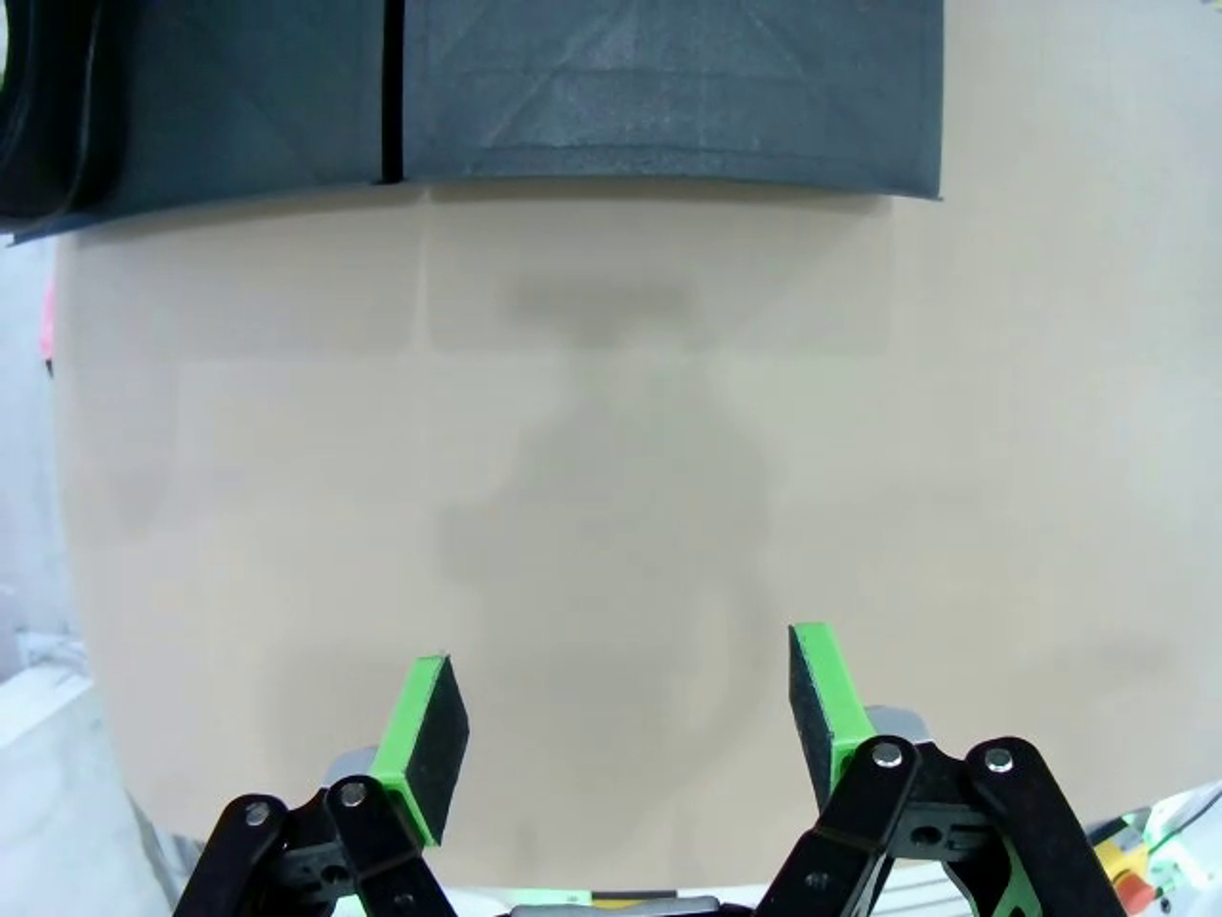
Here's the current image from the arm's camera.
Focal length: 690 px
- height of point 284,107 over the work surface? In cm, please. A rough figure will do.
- 7 cm
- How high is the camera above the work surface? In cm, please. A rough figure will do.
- 32 cm
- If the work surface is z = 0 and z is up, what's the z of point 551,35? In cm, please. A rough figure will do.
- 7 cm
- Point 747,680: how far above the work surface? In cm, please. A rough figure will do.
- 0 cm
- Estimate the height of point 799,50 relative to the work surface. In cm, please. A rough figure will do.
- 7 cm
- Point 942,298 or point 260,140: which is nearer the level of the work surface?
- point 942,298
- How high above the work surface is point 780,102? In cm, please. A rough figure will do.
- 7 cm
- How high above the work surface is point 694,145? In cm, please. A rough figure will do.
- 7 cm
